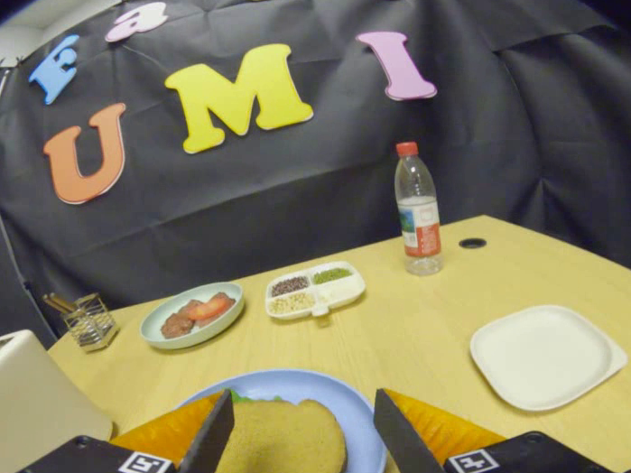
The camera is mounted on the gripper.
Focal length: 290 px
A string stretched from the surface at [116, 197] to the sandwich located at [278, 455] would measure 81.2 cm.
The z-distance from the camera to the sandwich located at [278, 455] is 13.9 cm.
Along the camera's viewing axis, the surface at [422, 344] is 28.1 cm out.
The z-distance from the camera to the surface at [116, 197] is 67.1 cm.
